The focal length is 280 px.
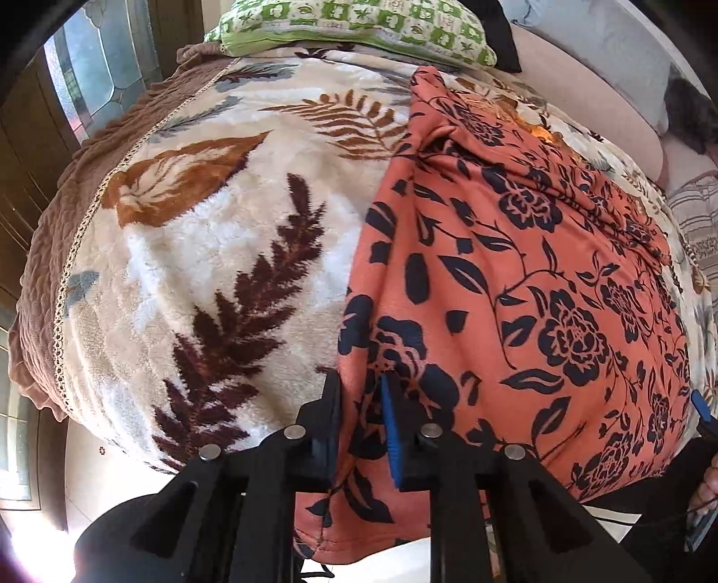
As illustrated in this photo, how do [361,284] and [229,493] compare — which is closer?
[229,493]

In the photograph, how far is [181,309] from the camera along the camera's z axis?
124 mm

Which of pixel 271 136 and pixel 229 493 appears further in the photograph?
pixel 271 136

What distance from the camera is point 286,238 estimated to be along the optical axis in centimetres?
15.2

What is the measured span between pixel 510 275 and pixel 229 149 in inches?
9.12

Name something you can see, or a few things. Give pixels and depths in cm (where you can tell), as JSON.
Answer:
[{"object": "green-and-white patterned pillow", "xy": [359, 27]}, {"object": "fleece leaf-pattern blanket", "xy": [215, 250], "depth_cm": 14.3}, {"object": "garment", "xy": [515, 287], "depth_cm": 15.6}]

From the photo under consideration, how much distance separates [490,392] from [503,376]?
1.3 centimetres

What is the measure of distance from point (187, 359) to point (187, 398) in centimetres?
2.0

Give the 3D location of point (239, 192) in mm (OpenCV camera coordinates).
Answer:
(-79, -78, 161)

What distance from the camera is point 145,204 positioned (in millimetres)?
146

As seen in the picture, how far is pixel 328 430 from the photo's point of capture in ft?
0.260

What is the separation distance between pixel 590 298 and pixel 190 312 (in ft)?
0.927

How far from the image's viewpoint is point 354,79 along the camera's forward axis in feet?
0.913

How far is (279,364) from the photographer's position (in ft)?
0.413

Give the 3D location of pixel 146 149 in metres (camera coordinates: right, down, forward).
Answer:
(-0.210, -0.159, 0.179)

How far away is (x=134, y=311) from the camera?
12.3 centimetres

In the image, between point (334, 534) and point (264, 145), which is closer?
point (334, 534)

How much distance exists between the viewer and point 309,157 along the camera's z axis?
170 mm
